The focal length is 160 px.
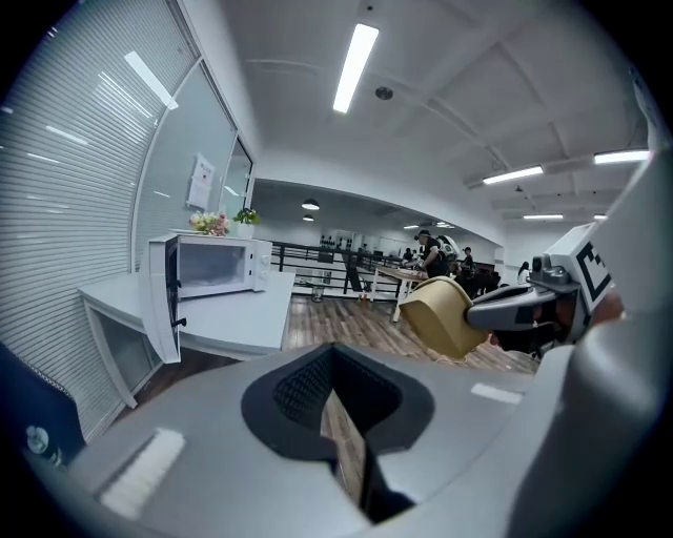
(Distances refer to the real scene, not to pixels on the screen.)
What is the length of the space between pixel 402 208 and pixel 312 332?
3.020 meters

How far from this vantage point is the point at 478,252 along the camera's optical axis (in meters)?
4.197

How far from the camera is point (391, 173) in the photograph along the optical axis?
9.651ft

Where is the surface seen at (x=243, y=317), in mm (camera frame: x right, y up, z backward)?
(-304, -174, -474)

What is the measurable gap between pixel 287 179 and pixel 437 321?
3.127 metres

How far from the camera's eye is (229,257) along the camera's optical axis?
71.9 cm

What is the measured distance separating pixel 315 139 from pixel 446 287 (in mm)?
3498

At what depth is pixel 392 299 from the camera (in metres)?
3.419

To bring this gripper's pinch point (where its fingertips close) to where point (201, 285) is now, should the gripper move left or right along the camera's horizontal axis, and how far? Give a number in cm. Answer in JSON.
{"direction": "left", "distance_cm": 55.9}

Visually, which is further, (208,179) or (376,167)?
(376,167)

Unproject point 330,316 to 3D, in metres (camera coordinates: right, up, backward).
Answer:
(-0.057, -0.767, -2.316)

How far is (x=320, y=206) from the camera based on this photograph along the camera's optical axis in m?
4.181

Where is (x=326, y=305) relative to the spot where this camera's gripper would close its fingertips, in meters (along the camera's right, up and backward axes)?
(-0.150, -0.643, -2.636)

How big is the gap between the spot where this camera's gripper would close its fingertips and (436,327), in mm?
136

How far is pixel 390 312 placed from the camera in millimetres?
2749

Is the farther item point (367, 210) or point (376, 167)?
point (367, 210)

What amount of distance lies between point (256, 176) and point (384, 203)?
2565mm

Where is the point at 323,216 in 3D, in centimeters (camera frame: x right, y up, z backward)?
(-30.7, 135.0, -424.3)

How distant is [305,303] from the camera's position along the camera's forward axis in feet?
8.877

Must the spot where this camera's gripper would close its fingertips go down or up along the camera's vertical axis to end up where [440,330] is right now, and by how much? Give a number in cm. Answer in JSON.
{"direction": "down", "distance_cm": 2.7}

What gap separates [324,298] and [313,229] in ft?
6.743

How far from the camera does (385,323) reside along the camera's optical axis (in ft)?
7.528

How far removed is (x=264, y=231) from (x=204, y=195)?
2807 mm

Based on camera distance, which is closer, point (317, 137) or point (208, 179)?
point (208, 179)

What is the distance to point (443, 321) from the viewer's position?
160 mm

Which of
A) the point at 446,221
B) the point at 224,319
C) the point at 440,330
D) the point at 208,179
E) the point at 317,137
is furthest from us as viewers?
the point at 446,221

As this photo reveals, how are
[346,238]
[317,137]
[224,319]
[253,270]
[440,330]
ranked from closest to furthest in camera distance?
[440,330] → [224,319] → [253,270] → [317,137] → [346,238]
